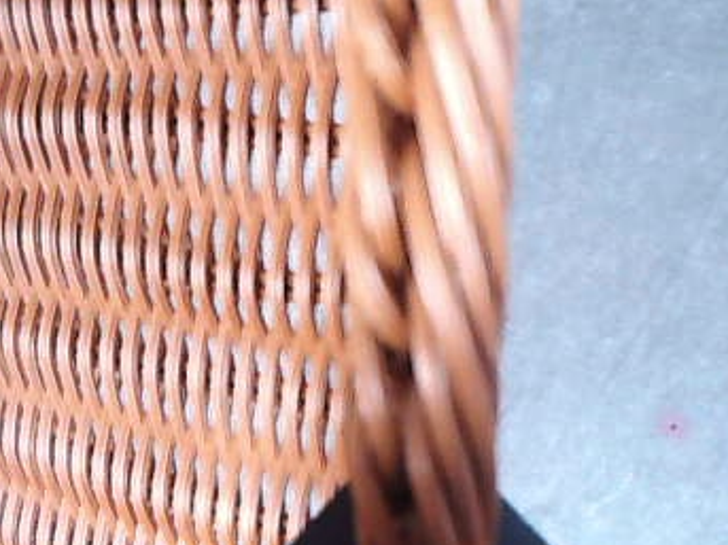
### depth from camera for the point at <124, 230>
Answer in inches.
7.9 inches.

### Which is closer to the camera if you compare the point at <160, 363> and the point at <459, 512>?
The point at <459, 512>.

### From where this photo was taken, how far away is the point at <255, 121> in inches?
7.1 inches.

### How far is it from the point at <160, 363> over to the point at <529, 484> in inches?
8.6 inches.

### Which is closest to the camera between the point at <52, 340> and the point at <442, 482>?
The point at <442, 482>.

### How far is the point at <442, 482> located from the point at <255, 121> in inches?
4.2 inches.

